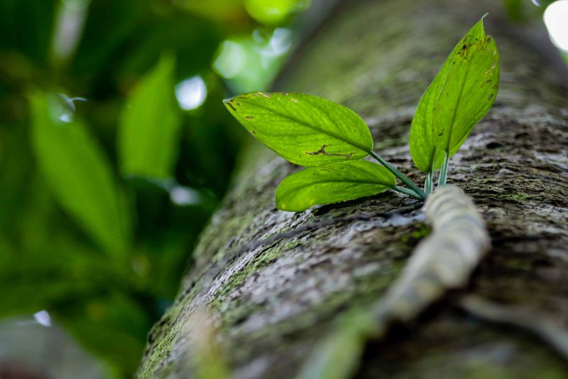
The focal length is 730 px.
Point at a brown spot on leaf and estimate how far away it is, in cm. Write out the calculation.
Position in the image: (327, 153)
Edges: (306, 151), (353, 153)
Size in pixels = √((353 − 306)² + (153 − 151)²) = 47 px
Actual size ≈ 1.7 cm
Depth = focal length × actual size / size in pixels = 730 × 1.7 / 47 = 26.4 cm
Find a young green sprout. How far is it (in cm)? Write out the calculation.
Position in the image: (353, 140)
Edges: (283, 157), (496, 91)
Size in pixels = √((496 − 283)² + (157 − 91)²) = 223 px
Actual size ≈ 7.7 cm
Depth = focal length × actual size / size in pixels = 730 × 7.7 / 223 = 25.2 cm
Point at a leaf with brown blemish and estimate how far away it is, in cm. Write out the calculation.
Position in the image: (455, 99)
Edges: (419, 168), (482, 18)
Size in pixels = √((482 − 419)² + (168 − 18)²) = 163 px
Actual size ≈ 5.4 cm
Depth = focal length × actual size / size in pixels = 730 × 5.4 / 163 = 24.2 cm
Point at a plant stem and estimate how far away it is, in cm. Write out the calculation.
Position in the image: (399, 175)
Edges: (368, 151), (425, 197)
Size in pixels = √((425 − 368)² + (197 − 151)²) = 73 px
Actual size ≈ 2.5 cm
Depth = focal length × actual size / size in pixels = 730 × 2.5 / 73 = 25.0 cm
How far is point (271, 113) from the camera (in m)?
0.25
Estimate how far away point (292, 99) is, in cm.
24.7
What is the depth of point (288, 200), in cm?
26.3
